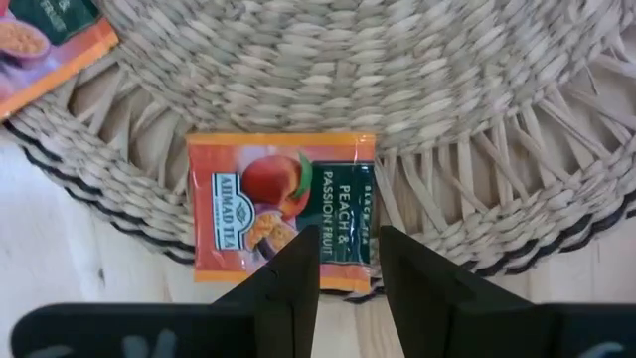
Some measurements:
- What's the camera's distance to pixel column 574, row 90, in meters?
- 0.120 m
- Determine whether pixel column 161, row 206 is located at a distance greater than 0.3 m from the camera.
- Nope
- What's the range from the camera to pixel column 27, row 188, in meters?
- 0.149 m
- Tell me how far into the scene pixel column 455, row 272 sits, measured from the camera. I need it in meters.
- 0.071 m
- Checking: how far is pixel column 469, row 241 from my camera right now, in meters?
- 0.131 m
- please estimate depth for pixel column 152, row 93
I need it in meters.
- 0.133 m
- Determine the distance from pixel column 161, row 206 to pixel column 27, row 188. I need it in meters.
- 0.069 m
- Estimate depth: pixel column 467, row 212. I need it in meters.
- 0.130 m
